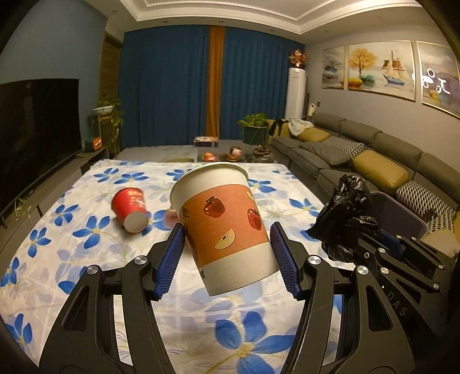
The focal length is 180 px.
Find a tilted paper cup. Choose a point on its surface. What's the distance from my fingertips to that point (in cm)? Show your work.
Where the fingertips would meet: at (227, 229), depth ≈ 13.1 cm
Tilted paper cup: at (221, 224), depth ≈ 10.0 cm
Forward = object depth − fingertip depth = 10.0 − 13.1 = -3.1 cm
Right of the fingertips ≈ -0.3 cm
Down from the fingertips ≈ -1.1 cm
Total distance = √(forward² + right² + down²) = √((-3.1)² + (-0.3)² + (-1.1)²) = 3.3 cm
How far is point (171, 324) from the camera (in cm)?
15.6
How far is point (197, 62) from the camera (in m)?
2.581
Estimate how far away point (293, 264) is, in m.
0.074
